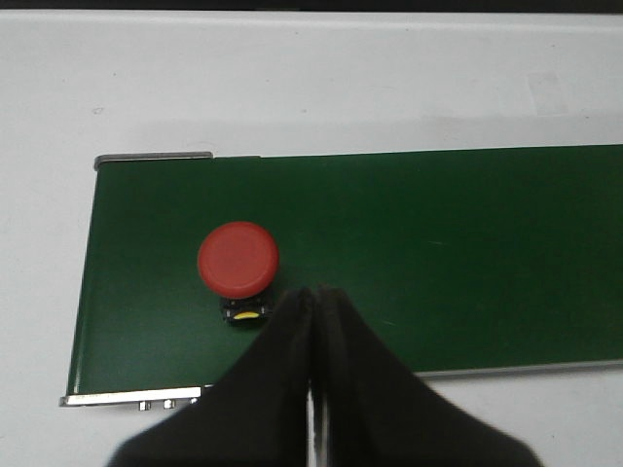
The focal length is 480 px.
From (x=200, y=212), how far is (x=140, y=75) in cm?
19.3

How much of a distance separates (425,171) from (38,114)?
13.04 inches

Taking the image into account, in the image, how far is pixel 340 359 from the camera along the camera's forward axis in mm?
84

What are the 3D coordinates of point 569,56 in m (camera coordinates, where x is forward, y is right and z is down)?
(0.465, 0.249, -0.150)

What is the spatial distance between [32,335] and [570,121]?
18.68 inches

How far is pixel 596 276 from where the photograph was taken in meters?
0.304

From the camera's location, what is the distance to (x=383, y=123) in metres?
0.427

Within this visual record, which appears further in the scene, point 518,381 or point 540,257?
point 518,381

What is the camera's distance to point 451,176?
0.330 metres

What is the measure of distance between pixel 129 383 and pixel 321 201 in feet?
0.519

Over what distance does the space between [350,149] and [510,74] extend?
175mm

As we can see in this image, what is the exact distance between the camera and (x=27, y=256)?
367 millimetres

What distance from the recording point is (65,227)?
37.7 cm

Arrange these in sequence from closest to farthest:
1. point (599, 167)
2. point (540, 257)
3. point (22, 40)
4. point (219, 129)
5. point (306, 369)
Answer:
point (306, 369) → point (540, 257) → point (599, 167) → point (219, 129) → point (22, 40)

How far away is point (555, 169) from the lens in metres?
0.335

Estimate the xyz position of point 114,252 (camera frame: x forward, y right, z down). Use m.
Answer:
(0.302, -0.124, 0.026)

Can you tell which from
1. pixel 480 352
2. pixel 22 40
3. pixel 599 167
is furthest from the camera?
pixel 22 40

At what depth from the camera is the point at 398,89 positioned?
0.442 metres

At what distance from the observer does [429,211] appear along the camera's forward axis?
32.0 cm

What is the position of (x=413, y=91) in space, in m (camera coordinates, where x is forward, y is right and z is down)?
(0.442, 0.093, -0.111)

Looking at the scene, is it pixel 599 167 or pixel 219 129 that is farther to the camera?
pixel 219 129

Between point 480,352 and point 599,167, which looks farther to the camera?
point 599,167

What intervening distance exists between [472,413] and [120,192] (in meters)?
0.284
